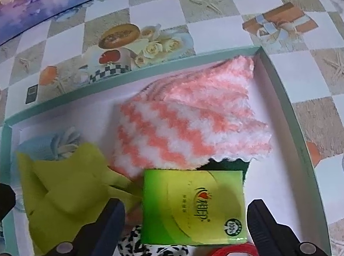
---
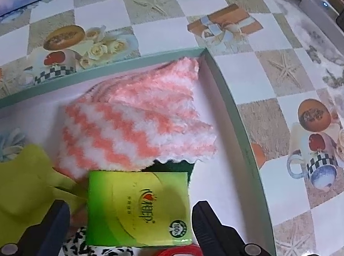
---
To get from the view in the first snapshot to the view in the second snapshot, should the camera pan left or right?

right

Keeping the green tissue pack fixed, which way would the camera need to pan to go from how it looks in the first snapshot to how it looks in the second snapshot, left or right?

right

